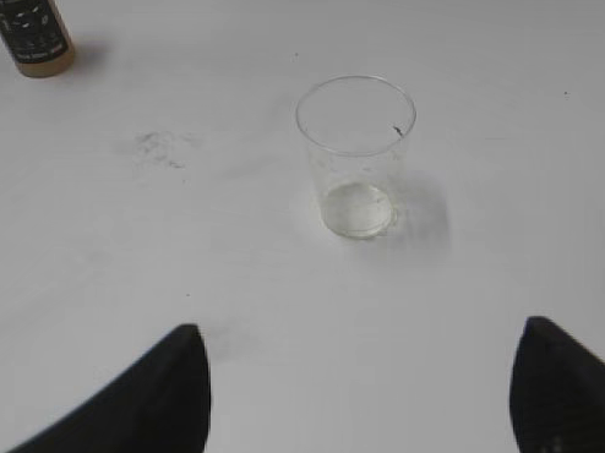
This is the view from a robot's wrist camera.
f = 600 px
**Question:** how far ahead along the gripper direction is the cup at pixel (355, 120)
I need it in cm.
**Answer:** 30.7 cm

